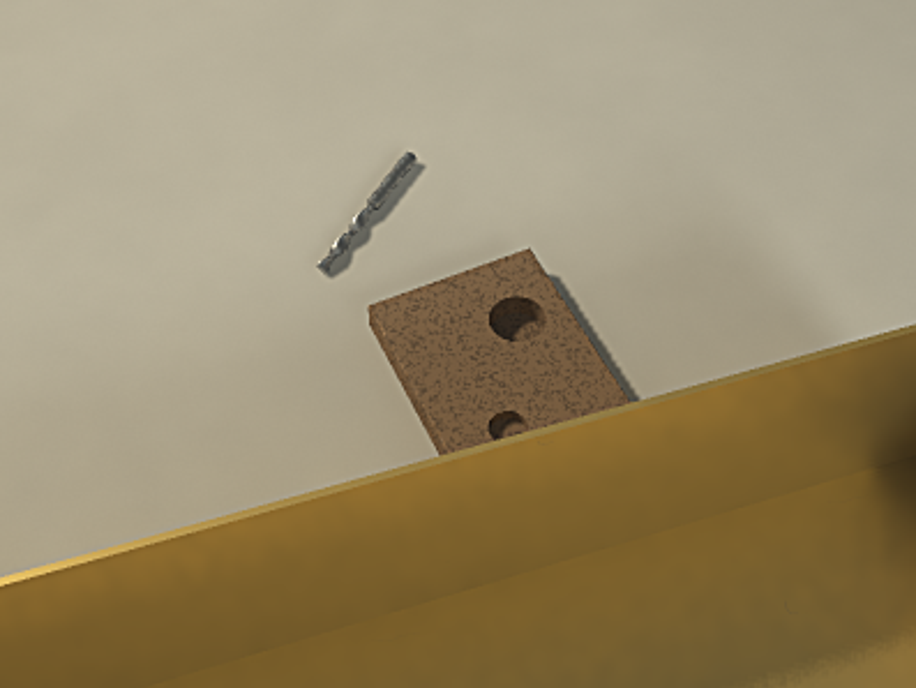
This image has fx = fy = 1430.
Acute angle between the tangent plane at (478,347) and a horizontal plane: 0 degrees
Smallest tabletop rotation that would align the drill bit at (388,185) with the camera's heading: 29 degrees
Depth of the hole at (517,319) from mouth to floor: 0.8cm
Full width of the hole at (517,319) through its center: 1.7cm
